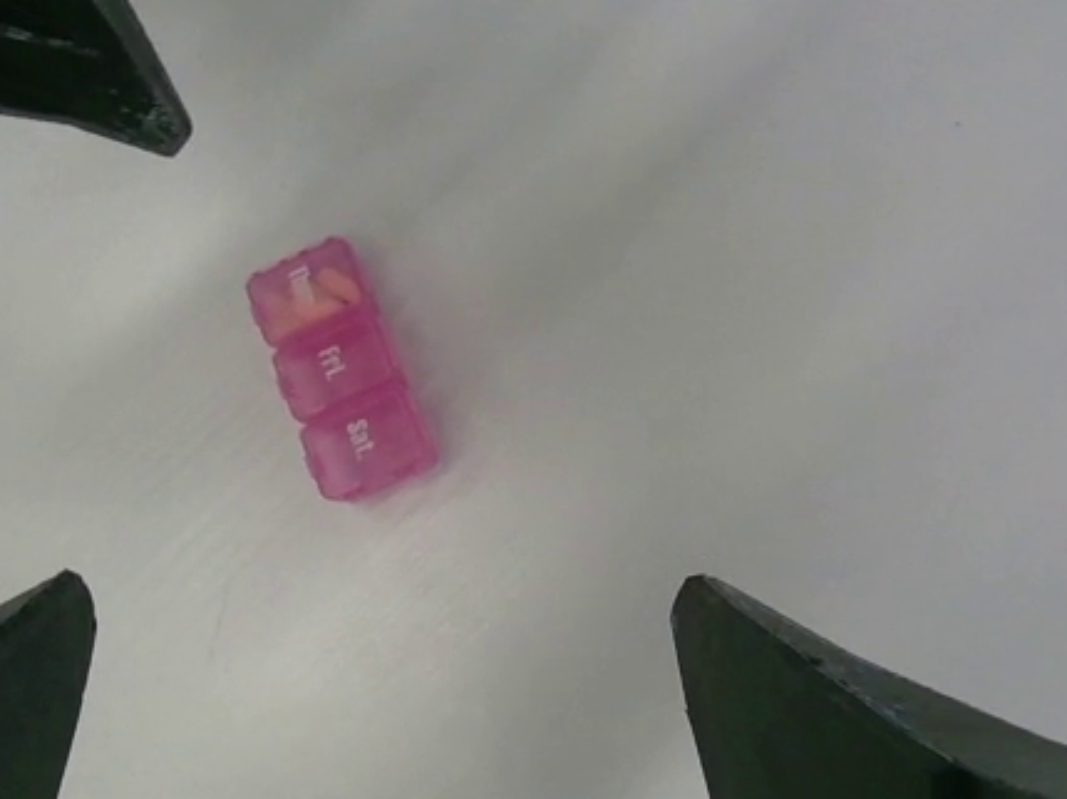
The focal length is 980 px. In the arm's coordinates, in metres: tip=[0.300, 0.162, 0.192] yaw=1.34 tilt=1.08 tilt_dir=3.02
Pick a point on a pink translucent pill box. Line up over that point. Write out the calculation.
Pink translucent pill box: at (368, 440)
Spot straight below the gripper: (497, 630)
Gap right in the picture: about -0.039 m
Gap up in the picture: about 0.061 m
Picture right, in the arm's axes = (cos(yaw), sin(yaw)) = (cos(1.34), sin(1.34)) = (0.229, 0.973)
Picture up, in the arm's axes = (-sin(yaw), cos(yaw)) = (-0.973, 0.229)
Move = gap right * picture right + gap up * picture up = -0.039 * (0.229, 0.973) + 0.061 * (-0.973, 0.229) = (-0.068, -0.024) m
Target = tip + move = (0.300, 0.162) + (-0.068, -0.024) = (0.232, 0.138) m
Length of the move = sqrt((-0.068)^2 + (-0.024)^2) = 0.072 m
Lined up before moving (within 0.02 m)? 0.072 >= 0.02, so no
